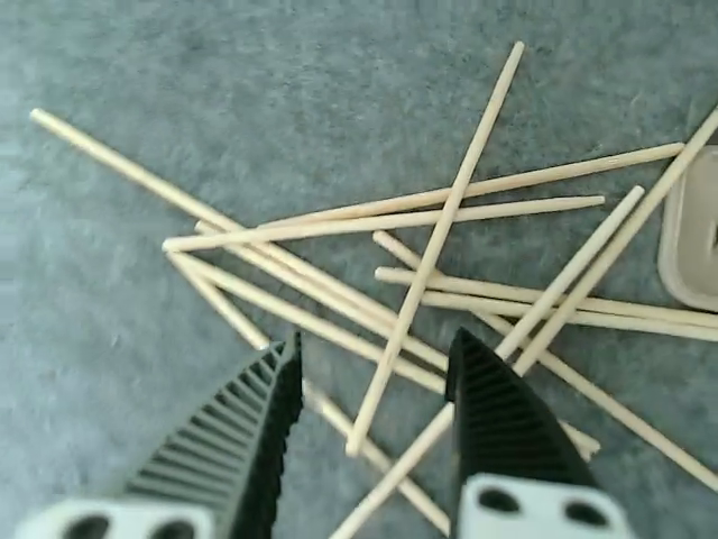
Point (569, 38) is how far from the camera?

19.7 centimetres.

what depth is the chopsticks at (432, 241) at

19.5 centimetres.

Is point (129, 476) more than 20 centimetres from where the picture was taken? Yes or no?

No.

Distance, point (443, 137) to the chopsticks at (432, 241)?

4.1 centimetres.

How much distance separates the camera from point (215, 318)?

19.7 centimetres.

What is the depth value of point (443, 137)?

19.7 centimetres.

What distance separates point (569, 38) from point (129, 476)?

20.5 centimetres.

